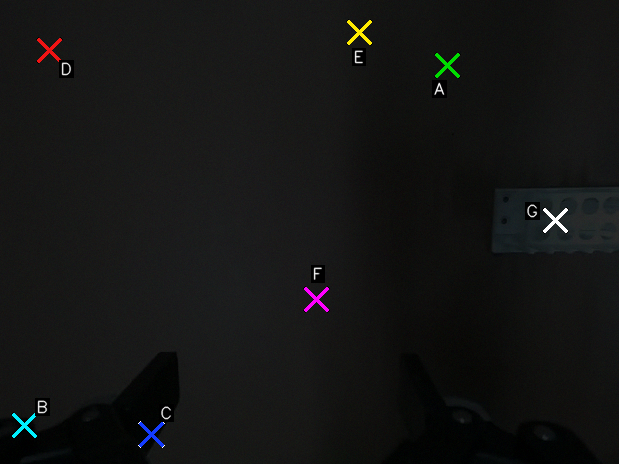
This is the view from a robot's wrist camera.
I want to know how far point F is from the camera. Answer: Approx. 60.7 cm.
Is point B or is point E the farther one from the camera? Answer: Point E.
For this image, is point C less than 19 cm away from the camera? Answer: Yes.
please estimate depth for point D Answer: Approx. 53.3 cm.
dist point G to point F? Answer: Approx. 35.4 cm.
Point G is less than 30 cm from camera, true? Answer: No.
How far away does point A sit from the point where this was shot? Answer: Approx. 53.9 cm.
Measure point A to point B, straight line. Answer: Approx. 59.9 cm.
